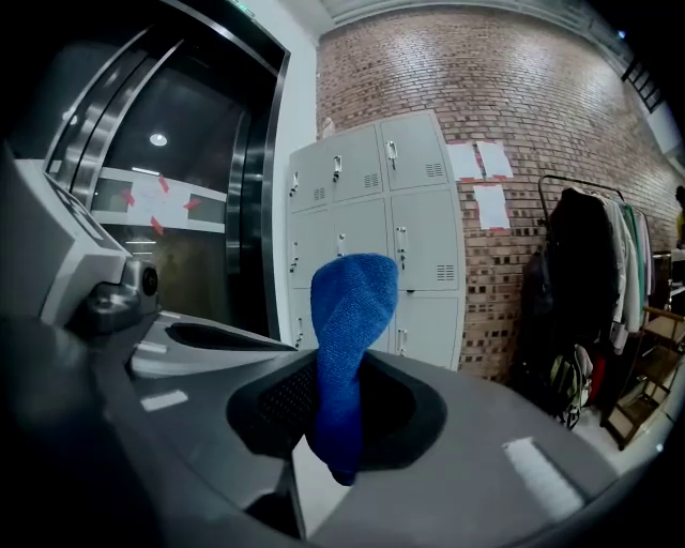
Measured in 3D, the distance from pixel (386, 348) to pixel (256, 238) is 87.6 cm.
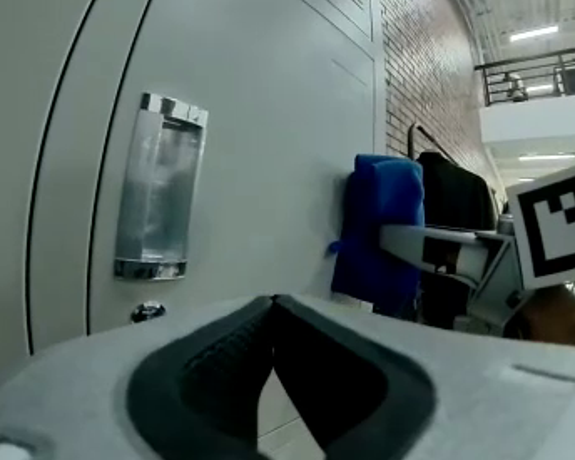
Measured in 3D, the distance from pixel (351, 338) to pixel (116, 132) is 14.4 cm.
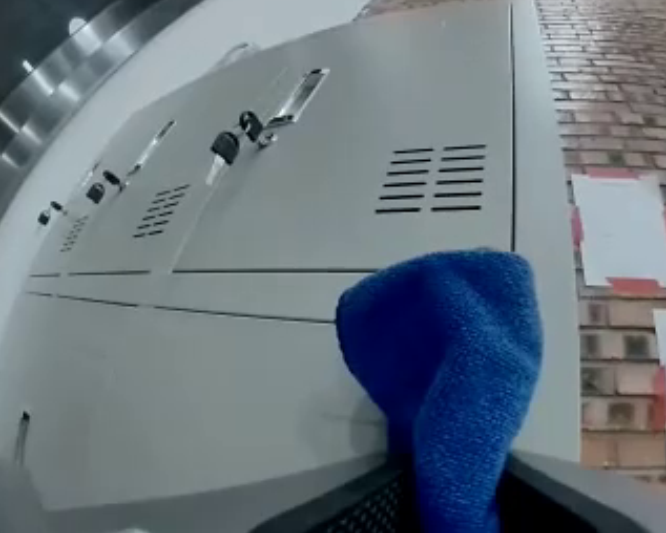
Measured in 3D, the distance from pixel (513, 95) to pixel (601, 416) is 49.7 cm.
